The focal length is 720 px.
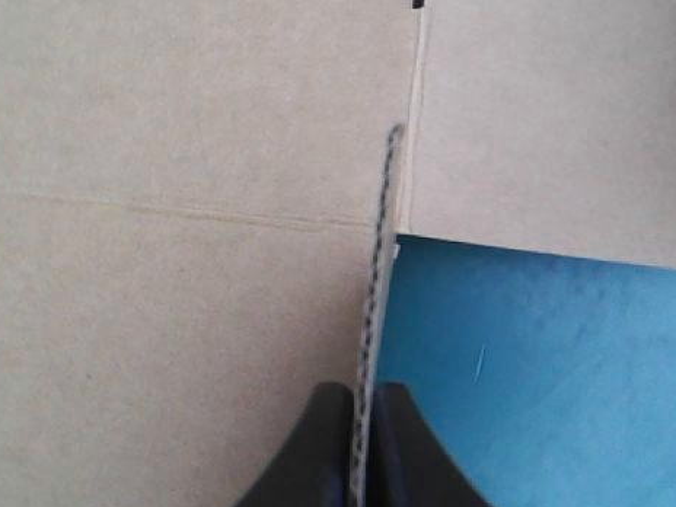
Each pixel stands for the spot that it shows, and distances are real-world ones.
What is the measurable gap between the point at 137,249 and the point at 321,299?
63mm

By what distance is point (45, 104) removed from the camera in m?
0.243

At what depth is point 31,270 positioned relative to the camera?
0.798 feet

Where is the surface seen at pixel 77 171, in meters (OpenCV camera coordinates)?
(-0.086, -0.027, 0.241)

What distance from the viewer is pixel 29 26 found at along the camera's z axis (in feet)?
0.802

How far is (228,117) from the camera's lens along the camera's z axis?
23.5 cm

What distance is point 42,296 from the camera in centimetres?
24.3

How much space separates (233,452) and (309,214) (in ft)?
0.265

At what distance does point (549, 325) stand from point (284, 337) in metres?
0.084

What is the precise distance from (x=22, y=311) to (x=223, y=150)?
0.086 metres

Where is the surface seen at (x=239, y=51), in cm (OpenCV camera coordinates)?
(-3.2, -6.6, 23.5)

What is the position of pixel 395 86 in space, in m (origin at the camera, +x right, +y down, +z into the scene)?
(0.018, -0.053, 0.230)

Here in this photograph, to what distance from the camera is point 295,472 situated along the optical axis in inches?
3.52

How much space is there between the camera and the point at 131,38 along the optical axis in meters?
0.240

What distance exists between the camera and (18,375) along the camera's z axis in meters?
0.243

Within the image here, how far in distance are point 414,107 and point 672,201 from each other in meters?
0.084

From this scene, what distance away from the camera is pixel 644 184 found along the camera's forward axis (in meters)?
0.220

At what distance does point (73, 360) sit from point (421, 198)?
0.126m
